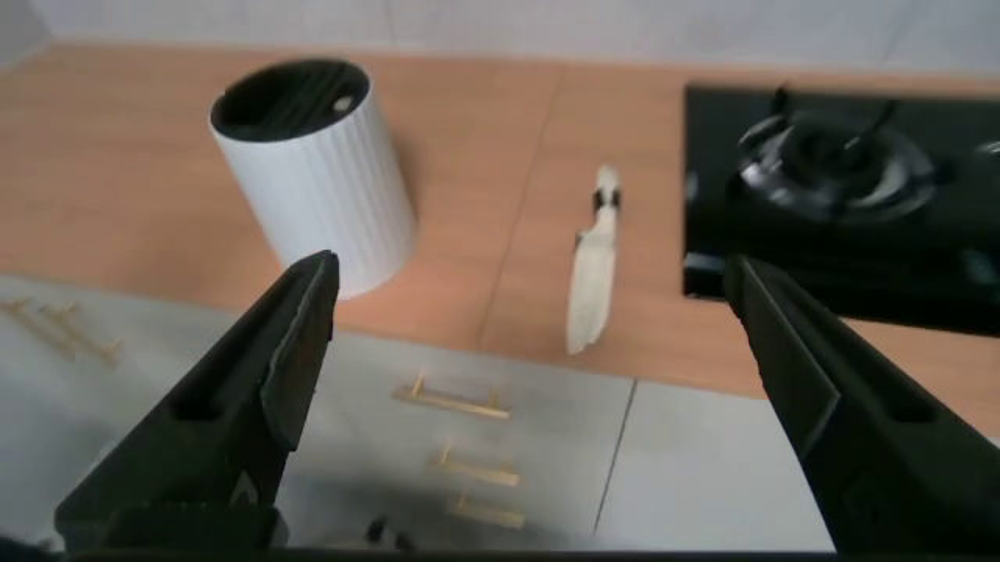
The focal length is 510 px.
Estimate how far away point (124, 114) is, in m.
0.848
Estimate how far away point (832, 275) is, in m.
0.554
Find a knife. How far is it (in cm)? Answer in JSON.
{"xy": [594, 266], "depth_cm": 55.8}
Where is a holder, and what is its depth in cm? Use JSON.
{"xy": [317, 172], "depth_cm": 43.6}
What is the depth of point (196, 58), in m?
0.962
